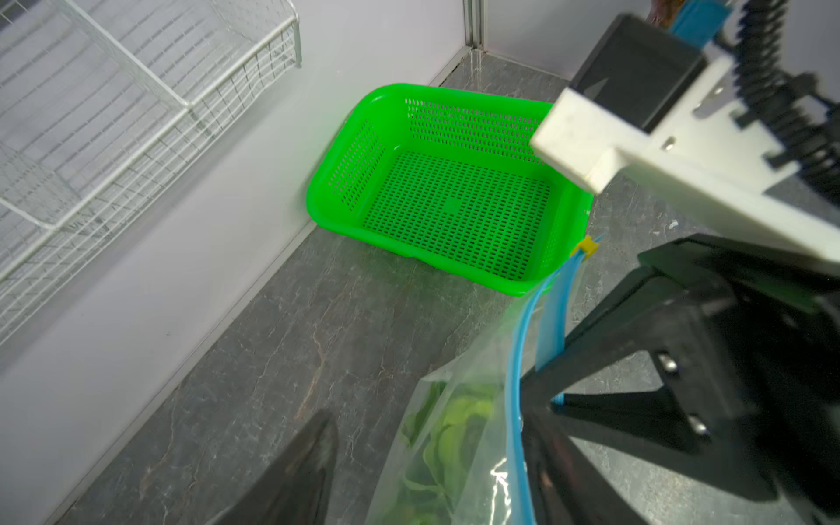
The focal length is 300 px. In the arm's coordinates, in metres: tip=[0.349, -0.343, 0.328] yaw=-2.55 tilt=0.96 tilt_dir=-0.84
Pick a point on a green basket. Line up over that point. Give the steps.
Green basket: pixel (433, 183)
Going straight down, the gripper lands at: (472, 422)
Error right in the image ≈ -0.040 m
Error up in the image ≈ 0.345 m
Image right, in the arm's axes = (cos(yaw), sin(yaw)) = (cos(-2.55), sin(-2.55)) = (-0.830, -0.558)
Image up, in the arm's axes = (-sin(yaw), cos(yaw)) = (0.558, -0.830)
Move = error right · image right + error up · image up = -0.040 · (-0.830, -0.558) + 0.345 · (0.558, -0.830) = (0.226, -0.264) m
Target = tip + move = (0.349, -0.343) + (0.226, -0.264) = (0.575, -0.607) m
Length of the move = √(0.226² + (-0.264)²) = 0.348 m
Lined up before the move (within 0.02 m)? 0.348 ≥ 0.02, so no
